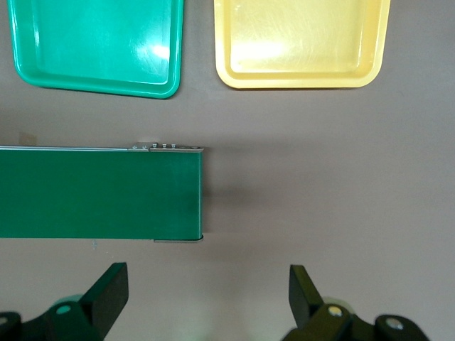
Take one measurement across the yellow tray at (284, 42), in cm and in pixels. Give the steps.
Physical span ≈ 26.7 cm
Opposite edges: (215, 44), (384, 44)
Apparent span = 384 - 215 = 169 px
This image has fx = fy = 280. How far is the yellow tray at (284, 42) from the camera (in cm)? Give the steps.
Depth = focal length × physical span / apparent span = 280 × 26.7 / 169 = 44.2 cm
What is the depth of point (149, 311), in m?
0.583
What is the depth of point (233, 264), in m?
0.558
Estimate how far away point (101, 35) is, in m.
0.435
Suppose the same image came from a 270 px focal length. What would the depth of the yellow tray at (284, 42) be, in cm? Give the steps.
Depth = focal length × physical span / apparent span = 270 × 26.7 / 169 = 42.7 cm
